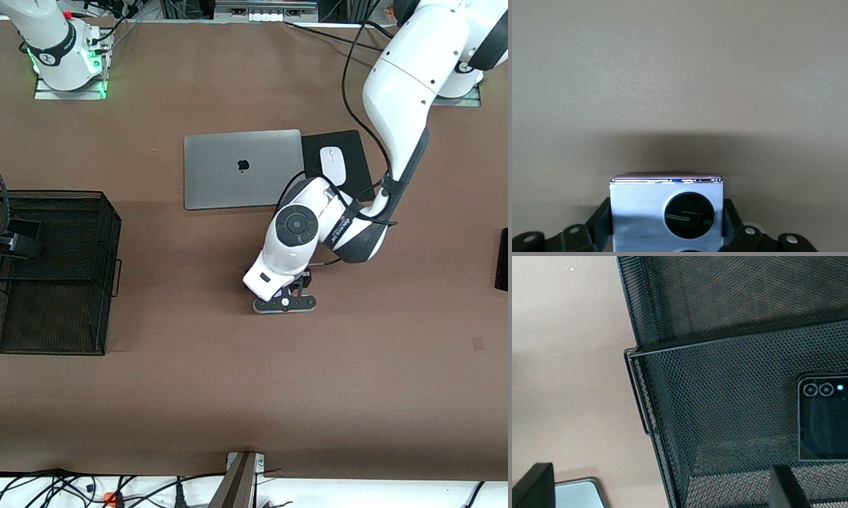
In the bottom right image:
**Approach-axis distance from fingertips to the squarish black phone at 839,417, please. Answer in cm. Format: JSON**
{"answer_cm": 15.2}

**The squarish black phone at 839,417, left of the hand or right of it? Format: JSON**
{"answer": "right"}

